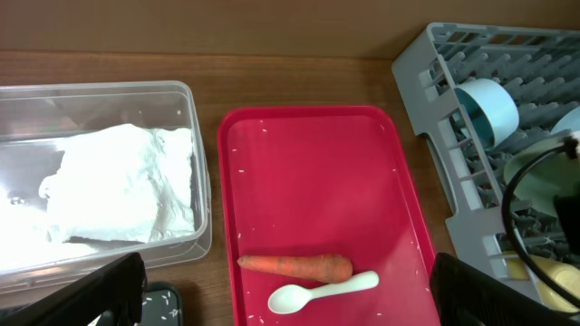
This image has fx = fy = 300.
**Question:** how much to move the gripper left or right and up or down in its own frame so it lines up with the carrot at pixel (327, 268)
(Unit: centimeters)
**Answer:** Right: 4.7 cm, down: 20.8 cm

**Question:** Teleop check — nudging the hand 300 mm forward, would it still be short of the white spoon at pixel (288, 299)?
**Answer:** No

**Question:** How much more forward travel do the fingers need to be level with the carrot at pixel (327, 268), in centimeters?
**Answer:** 20.3 cm

